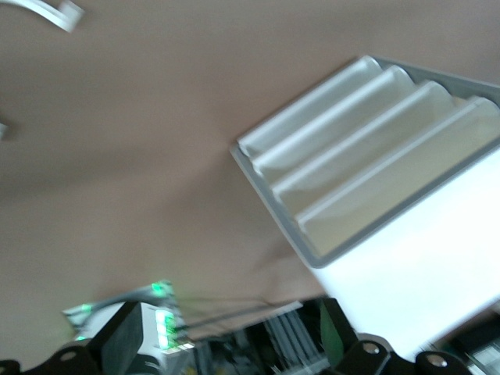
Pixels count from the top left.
I need to center on the white curved strip seen at (65, 17). Shift left or right?

Left

Still short of the white curved strip seen at (65, 17) after the jaws advance 8 centimeters straight ahead?

Yes

In the wrist camera, up or down from the end effector centerline, how far is the white curved strip seen at (65, 17) in cm?

Up: 23.7 centimeters

